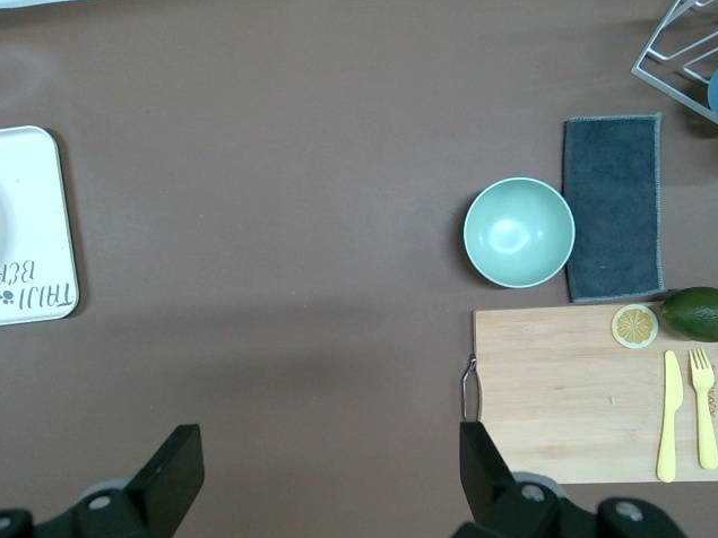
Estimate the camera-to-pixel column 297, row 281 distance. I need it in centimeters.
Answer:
Around 58.9 cm.
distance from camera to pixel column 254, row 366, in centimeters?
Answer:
Looks like 59.6 cm.
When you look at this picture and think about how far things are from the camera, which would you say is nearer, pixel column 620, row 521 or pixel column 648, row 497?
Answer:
It's pixel column 620, row 521.
